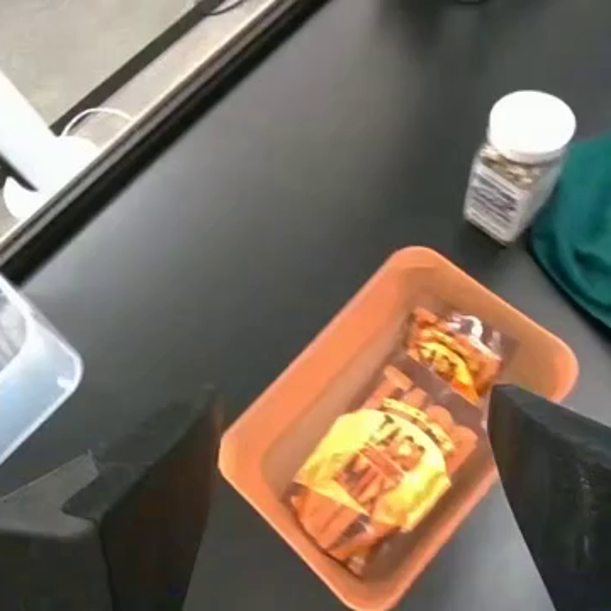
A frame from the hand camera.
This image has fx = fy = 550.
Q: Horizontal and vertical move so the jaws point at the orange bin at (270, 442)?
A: Left 0.035 m, then down 0.148 m.
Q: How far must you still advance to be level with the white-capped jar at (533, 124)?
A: 0.246 m.
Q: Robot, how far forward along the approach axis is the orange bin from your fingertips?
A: 0.212 m.
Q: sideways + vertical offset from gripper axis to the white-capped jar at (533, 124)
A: Right 0.123 m, then up 0.048 m.
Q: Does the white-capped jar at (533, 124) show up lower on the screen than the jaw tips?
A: No.
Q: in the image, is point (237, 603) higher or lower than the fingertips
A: Lower.
